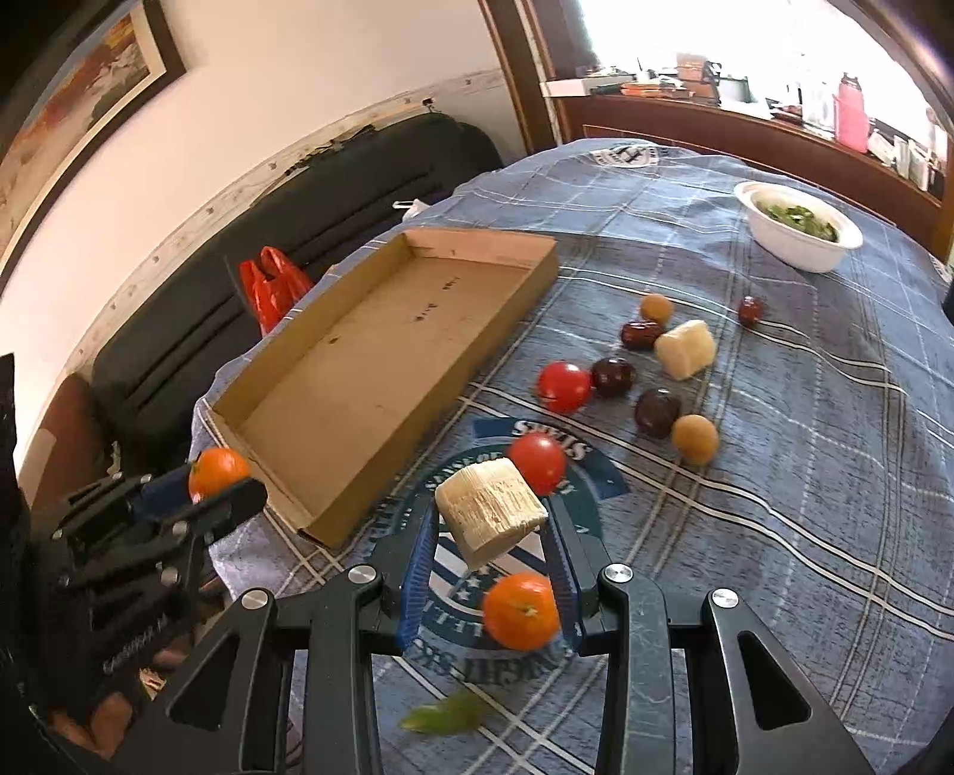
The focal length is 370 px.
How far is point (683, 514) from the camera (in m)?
0.167
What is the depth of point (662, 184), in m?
0.404
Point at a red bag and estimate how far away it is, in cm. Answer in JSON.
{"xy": [273, 294], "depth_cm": 93.7}
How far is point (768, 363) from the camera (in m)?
0.201
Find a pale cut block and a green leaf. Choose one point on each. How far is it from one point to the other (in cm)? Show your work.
Pale cut block: at (488, 507), depth ~ 10.5 cm
Green leaf: at (462, 711), depth ~ 13.0 cm
Offset across the image ~ 11.4 cm
Depth offset = 13.0 - 10.5 = 2.5 cm
Total distance = sqrt(offset across the image**2 + depth offset**2) = sqrt(11.4**2 + 2.5**2) = 11.7 cm
